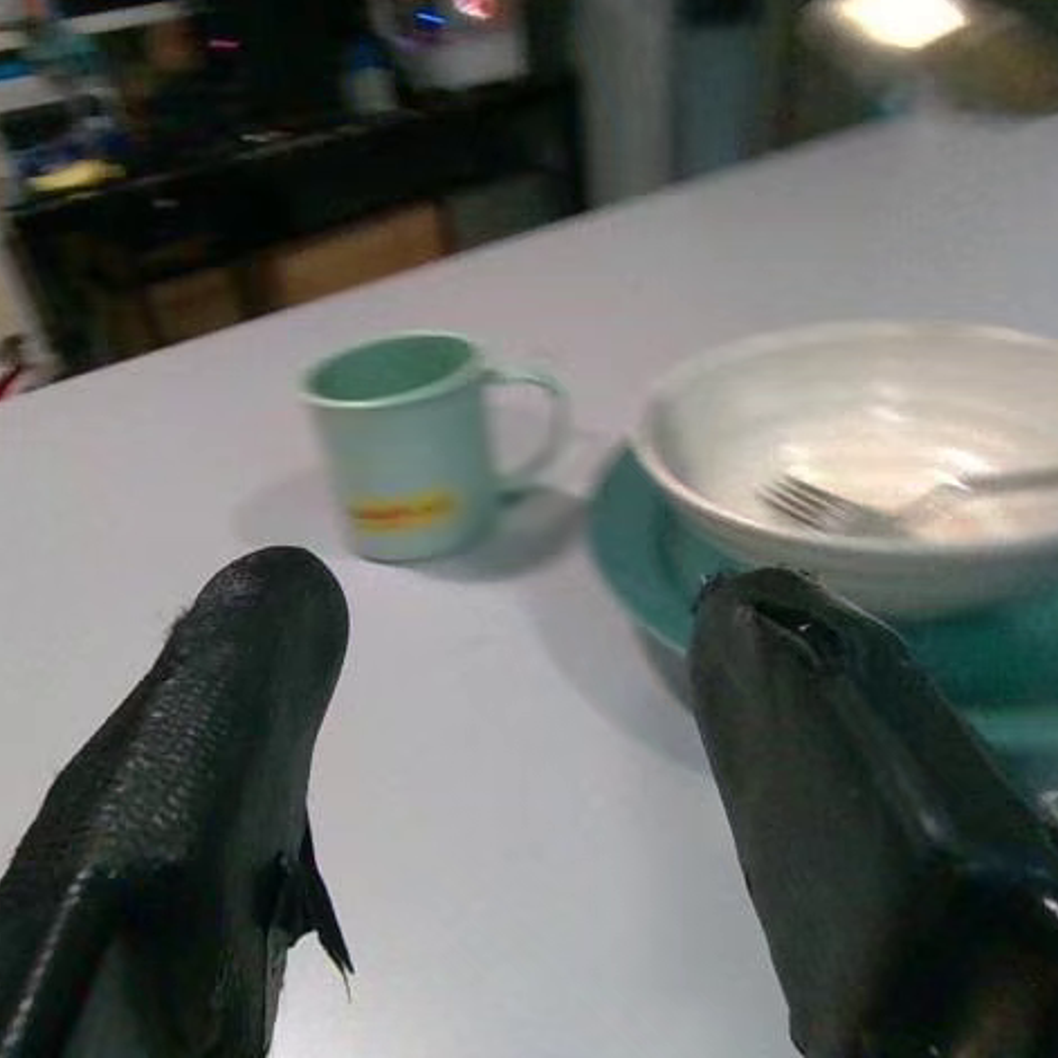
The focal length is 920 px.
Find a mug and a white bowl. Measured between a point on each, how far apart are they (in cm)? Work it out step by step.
Mug: at (421, 441), depth ≈ 35.9 cm
White bowl: at (904, 430), depth ≈ 33.5 cm
Offset in the image plane ≈ 17.7 cm
Depth offset = 35.9 − 33.5 = 2.4 cm
Total distance = √(offset in the image plane² + depth offset²) = √(17.7² + 2.4²) = 17.9 cm
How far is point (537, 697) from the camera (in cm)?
31.1
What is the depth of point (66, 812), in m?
0.062
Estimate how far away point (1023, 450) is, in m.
0.307
